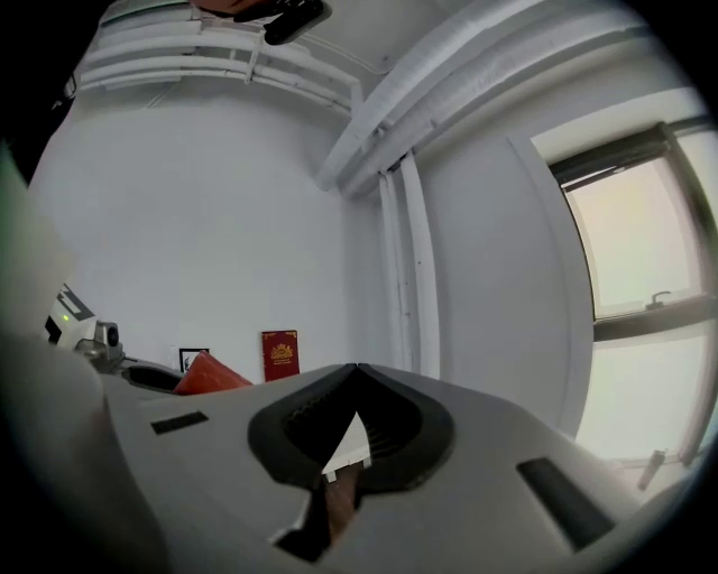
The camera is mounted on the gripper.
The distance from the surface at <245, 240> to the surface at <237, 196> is 29 cm.
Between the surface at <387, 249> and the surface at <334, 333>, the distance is 59 cm.
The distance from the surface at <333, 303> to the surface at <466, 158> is 114 cm.
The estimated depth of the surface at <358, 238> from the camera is 122 cm.
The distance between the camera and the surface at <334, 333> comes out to 100 cm.
